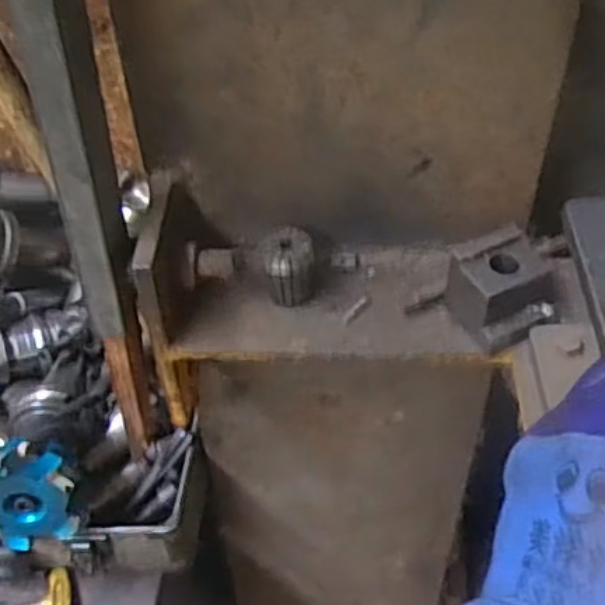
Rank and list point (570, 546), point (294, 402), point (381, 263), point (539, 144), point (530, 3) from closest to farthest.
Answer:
point (570, 546)
point (530, 3)
point (539, 144)
point (381, 263)
point (294, 402)

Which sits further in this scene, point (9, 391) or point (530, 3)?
point (9, 391)

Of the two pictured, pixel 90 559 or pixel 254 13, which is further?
pixel 90 559

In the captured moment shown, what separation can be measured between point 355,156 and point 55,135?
158 millimetres

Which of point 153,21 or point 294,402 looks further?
point 294,402

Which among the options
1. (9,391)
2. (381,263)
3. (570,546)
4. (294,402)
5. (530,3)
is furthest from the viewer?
(9,391)

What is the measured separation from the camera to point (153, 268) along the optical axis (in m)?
0.410

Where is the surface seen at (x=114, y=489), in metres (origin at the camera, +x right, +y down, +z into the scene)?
(-0.150, 0.149, 0.643)

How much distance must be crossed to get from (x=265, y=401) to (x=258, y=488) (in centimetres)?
13.0

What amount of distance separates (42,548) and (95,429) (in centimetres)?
9.7

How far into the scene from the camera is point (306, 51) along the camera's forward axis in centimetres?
39.4

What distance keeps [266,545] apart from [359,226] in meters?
0.409

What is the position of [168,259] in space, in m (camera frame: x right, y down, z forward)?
(-0.071, -0.023, 0.432)

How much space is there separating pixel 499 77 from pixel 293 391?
28.2 cm

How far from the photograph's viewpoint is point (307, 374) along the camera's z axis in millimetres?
582

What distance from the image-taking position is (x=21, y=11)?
12.96 inches

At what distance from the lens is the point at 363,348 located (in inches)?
17.59

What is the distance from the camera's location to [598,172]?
75.3 centimetres

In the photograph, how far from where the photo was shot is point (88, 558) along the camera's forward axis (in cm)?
61.0

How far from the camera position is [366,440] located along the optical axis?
64.4cm

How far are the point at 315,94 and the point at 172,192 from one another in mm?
98

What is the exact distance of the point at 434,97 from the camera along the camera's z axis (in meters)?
0.414

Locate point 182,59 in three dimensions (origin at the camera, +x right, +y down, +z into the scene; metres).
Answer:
(-0.059, -0.119, 0.400)
